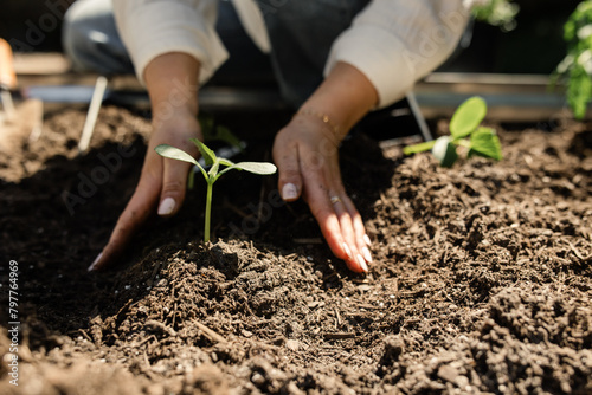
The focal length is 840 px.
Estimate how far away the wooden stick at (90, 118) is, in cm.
108.0
